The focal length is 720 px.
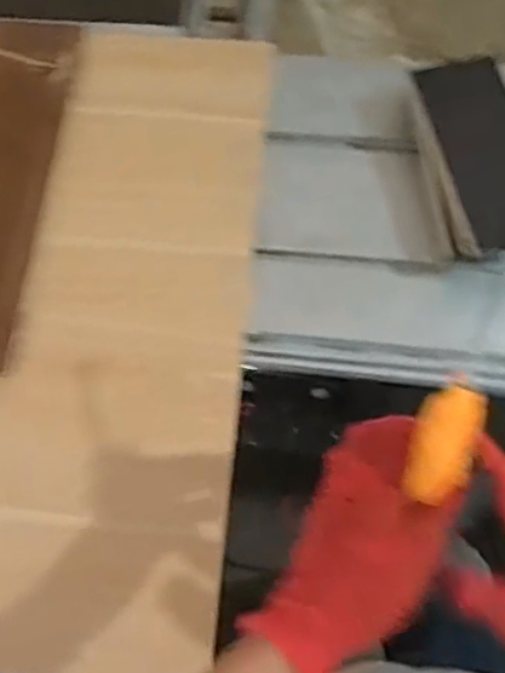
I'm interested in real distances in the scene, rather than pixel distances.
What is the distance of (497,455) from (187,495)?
0.29 m

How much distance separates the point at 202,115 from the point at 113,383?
1.019 feet

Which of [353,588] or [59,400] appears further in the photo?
[59,400]

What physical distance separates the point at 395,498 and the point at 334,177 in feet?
1.38

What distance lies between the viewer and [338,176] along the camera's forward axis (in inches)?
30.54

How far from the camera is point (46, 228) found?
0.74 m

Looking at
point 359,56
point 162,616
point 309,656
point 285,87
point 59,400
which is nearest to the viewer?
point 309,656

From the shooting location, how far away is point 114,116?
76.4cm

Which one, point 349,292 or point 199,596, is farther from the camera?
point 349,292

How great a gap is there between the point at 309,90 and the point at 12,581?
0.58 m

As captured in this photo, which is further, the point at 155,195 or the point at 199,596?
the point at 155,195

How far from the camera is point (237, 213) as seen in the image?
0.77 meters

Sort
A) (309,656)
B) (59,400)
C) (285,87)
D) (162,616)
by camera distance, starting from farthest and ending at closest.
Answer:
1. (285,87)
2. (59,400)
3. (162,616)
4. (309,656)

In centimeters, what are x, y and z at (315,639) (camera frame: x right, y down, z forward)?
(3.3, 16.2, 41.1)

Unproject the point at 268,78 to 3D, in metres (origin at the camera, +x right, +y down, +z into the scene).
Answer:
(0.018, -0.291, 0.788)

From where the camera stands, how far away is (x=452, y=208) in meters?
0.74

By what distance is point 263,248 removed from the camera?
30.08 inches

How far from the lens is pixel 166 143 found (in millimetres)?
764

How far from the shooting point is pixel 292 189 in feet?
2.55

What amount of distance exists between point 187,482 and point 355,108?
0.45m

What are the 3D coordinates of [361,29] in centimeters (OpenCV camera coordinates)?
(31.6, -89.4, 204.5)

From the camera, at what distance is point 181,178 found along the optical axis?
2.494 ft

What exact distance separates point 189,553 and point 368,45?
5.647ft
